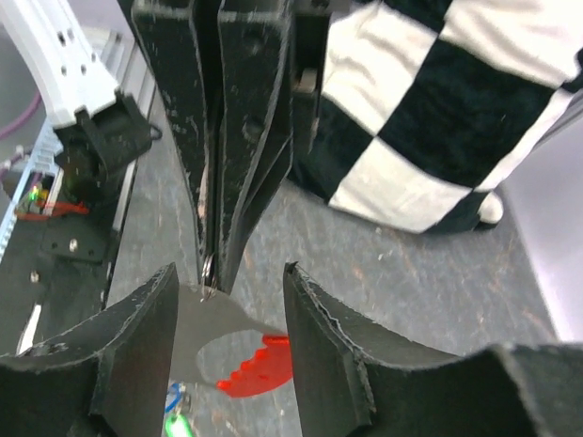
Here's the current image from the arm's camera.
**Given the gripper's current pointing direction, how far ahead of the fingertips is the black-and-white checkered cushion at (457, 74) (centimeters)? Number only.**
34

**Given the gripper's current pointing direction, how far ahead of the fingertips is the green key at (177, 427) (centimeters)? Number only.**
2

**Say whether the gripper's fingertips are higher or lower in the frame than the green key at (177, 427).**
higher

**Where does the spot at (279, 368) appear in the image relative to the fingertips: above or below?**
below

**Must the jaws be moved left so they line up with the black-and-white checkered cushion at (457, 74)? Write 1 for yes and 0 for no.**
0

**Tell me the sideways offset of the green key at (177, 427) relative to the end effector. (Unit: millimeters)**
left: 57

